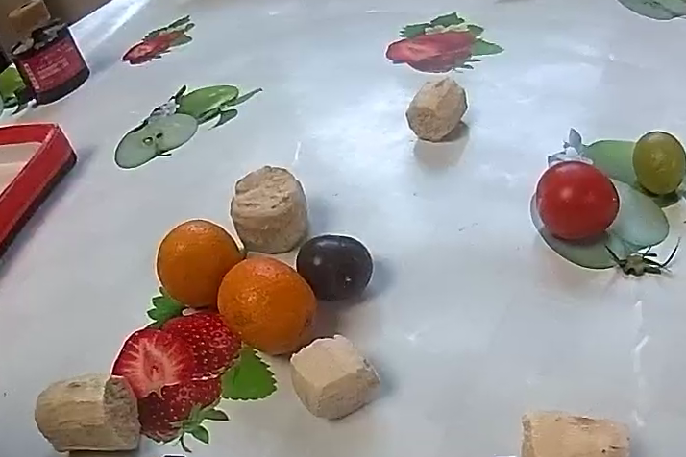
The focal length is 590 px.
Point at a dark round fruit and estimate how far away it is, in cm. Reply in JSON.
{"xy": [333, 264], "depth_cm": 21.4}
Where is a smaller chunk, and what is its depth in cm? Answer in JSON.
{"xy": [333, 381], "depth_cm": 18.3}
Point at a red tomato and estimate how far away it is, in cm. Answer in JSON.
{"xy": [574, 194], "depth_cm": 20.8}
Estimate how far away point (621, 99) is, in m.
0.278
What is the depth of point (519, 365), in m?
0.195
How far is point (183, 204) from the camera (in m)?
0.295
